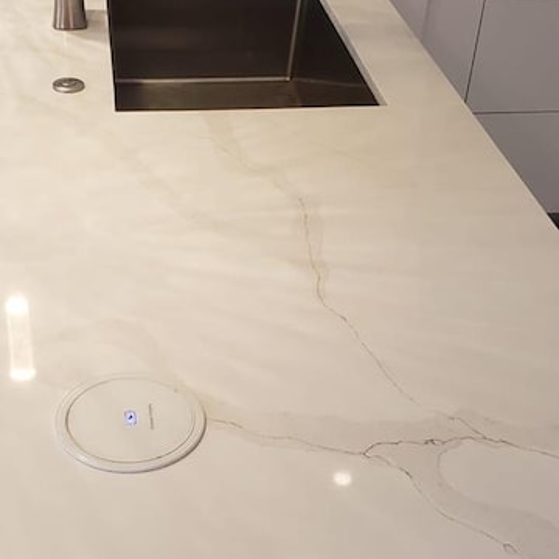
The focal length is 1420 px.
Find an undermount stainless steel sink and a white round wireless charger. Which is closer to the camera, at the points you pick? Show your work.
Undermount stainless steel sink: pixel (224, 41), depth ≈ 214.7 cm
White round wireless charger: pixel (129, 423), depth ≈ 127.0 cm
Depths: 127.0 < 214.7
Answer: white round wireless charger
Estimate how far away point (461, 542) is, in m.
1.20
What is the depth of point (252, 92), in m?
2.13
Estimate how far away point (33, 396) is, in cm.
128.9
